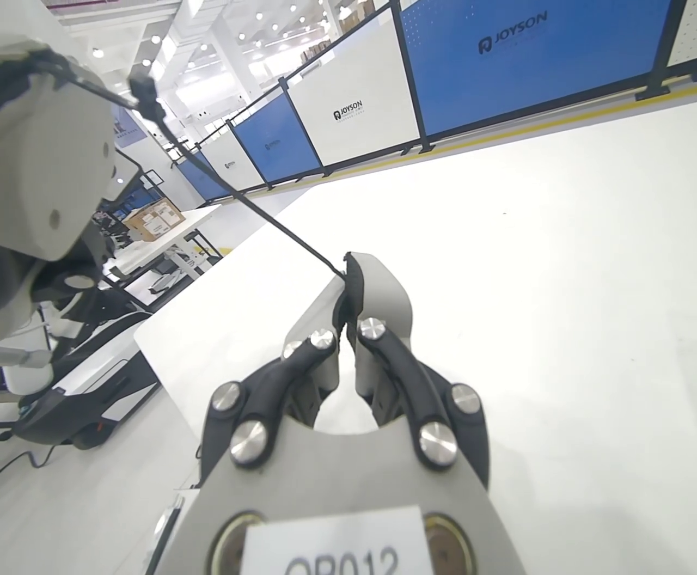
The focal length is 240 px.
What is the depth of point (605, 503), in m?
0.112
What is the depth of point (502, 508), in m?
0.125
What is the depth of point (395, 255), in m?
0.315
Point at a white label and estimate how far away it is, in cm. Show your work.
Pixel: (385, 542)
Endpoints: (245, 540), (426, 540)
Size in the image = 426 - 245 = 181 px
Actual size ≈ 3.3 cm
Depth = focal length · actual size / size in the image = 240 · 3.3 / 181 = 4.4 cm
